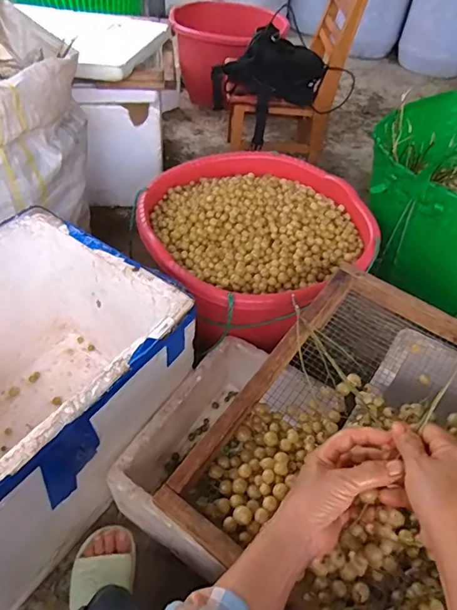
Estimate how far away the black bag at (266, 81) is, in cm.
130.2
